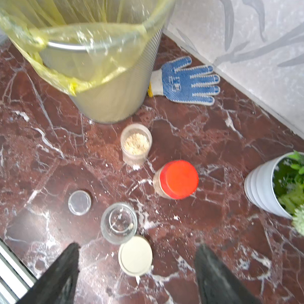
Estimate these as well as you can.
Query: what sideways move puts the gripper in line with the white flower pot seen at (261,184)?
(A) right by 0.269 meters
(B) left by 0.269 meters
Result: A
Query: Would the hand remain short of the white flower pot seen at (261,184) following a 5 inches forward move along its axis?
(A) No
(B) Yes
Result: B
